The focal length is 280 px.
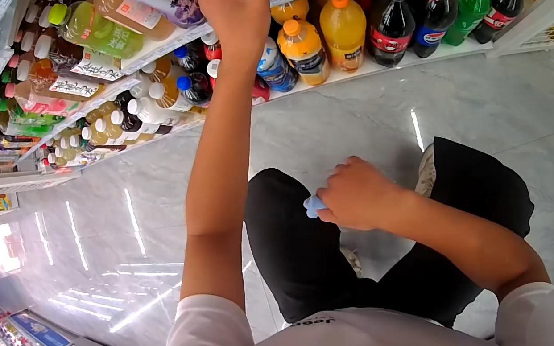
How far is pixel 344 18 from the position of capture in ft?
1.450

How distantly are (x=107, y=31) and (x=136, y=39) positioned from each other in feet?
0.229

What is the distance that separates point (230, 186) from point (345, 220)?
0.507ft

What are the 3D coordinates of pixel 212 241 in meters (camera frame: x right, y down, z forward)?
(-0.080, 0.085, 0.326)

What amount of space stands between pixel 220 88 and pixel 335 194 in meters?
0.205

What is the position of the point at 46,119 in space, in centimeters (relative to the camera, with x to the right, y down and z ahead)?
(-59.6, -13.1, 50.9)

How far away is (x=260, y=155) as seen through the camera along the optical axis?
89.3cm

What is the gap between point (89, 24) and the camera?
0.287m

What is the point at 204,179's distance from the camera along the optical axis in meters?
0.329

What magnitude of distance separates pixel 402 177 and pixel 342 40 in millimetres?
481

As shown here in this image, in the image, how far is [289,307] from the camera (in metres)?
0.553

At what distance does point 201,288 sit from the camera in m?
0.294

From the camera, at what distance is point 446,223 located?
10.39 inches

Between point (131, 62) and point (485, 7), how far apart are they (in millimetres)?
747

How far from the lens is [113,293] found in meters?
1.198

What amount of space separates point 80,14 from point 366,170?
1.576 ft

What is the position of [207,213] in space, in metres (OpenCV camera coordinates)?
(-0.086, 0.051, 0.333)

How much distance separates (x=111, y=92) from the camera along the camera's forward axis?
0.512 meters
